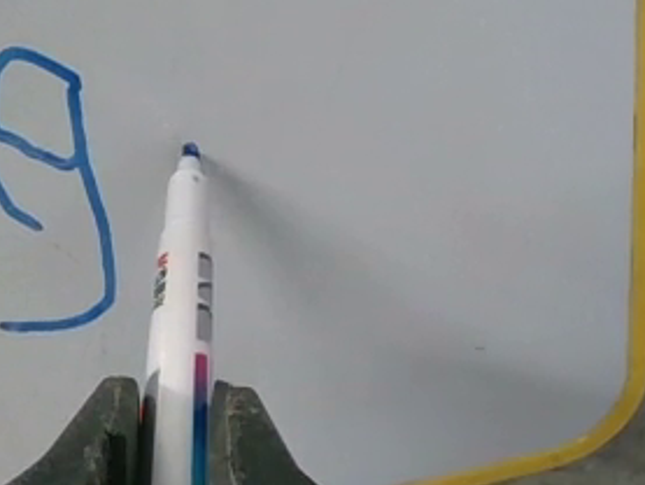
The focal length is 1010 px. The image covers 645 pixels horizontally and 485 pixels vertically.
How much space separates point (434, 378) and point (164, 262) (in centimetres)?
9.7

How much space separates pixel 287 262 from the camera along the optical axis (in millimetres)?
225

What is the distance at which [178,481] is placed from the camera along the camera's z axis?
0.404ft

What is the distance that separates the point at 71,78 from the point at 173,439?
0.303ft

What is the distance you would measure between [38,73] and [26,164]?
19mm

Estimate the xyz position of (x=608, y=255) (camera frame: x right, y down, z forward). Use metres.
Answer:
(0.065, 0.003, 0.240)

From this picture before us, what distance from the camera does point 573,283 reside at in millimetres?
242

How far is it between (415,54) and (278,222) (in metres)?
0.04

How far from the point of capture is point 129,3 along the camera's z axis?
0.19m

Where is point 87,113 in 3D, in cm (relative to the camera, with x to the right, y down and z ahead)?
(-4.7, -2.6, 20.0)

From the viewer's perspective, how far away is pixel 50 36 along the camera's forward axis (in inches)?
7.52

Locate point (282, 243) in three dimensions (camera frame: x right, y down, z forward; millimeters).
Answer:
(-9, 0, 222)

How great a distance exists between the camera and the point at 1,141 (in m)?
0.20

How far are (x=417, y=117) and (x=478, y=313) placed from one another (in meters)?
0.05

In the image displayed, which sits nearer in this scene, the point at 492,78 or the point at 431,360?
the point at 492,78

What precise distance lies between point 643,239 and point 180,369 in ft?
0.45

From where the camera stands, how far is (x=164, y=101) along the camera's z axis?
0.662 ft

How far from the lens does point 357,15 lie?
0.661 feet

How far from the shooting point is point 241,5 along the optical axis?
19.6 cm
